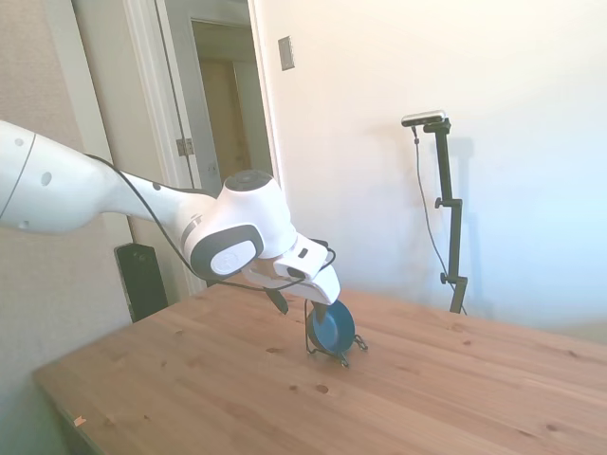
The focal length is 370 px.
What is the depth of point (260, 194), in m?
0.54
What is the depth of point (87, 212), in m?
0.44
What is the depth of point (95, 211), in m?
0.46
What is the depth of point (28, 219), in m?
0.39
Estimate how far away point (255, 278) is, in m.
0.72
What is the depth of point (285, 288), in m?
0.69
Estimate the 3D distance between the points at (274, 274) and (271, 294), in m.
0.14
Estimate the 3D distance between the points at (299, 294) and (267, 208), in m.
0.20
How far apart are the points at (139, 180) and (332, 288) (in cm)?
35.2
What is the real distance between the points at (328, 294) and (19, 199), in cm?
43.9
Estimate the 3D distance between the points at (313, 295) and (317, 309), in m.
0.06
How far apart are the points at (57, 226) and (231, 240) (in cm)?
20.9
